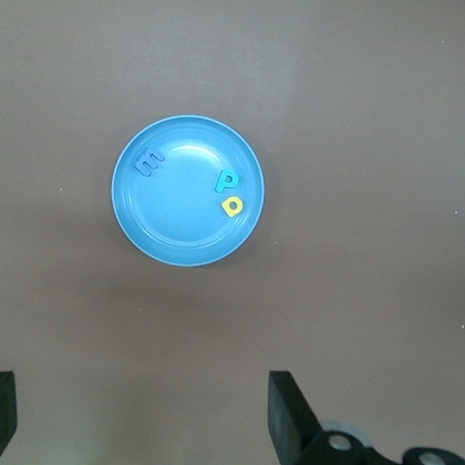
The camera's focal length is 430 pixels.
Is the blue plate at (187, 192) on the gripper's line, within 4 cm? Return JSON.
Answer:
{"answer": false}
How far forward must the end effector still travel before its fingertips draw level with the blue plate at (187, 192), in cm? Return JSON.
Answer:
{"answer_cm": 42}
